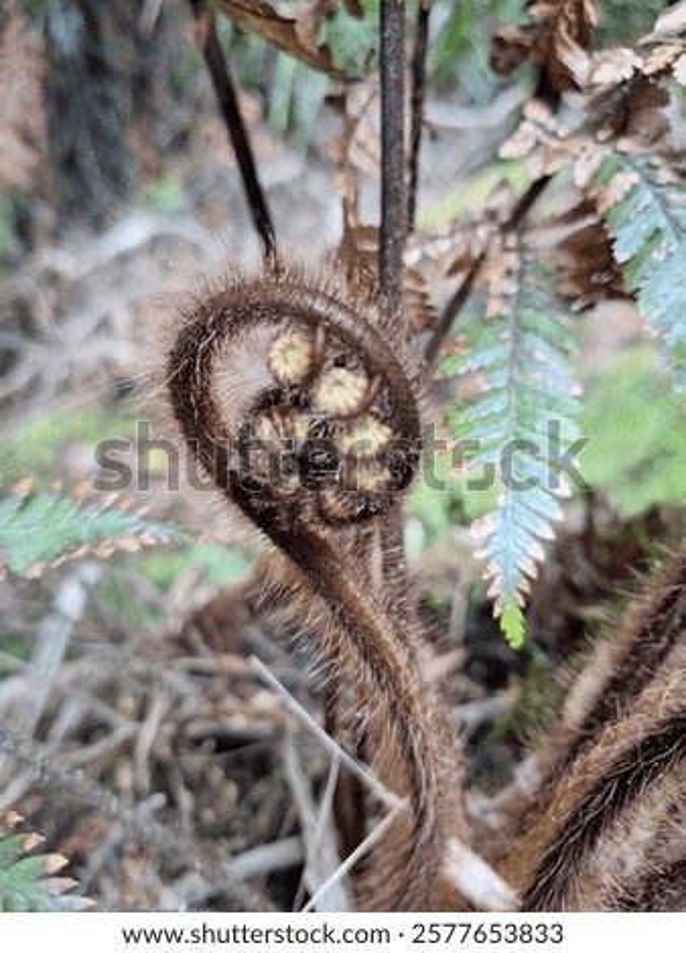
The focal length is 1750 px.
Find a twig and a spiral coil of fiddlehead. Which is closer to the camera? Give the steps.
Twig: pixel (475, 270), depth ≈ 43.1 cm
Spiral coil of fiddlehead: pixel (313, 483), depth ≈ 35.0 cm
Compare the depths: 35.0 < 43.1
Closer: spiral coil of fiddlehead
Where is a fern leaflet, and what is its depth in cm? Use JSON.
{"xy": [520, 422], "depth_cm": 40.2}
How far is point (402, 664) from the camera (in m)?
0.378
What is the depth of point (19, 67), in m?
0.514
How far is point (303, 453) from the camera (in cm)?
34.8
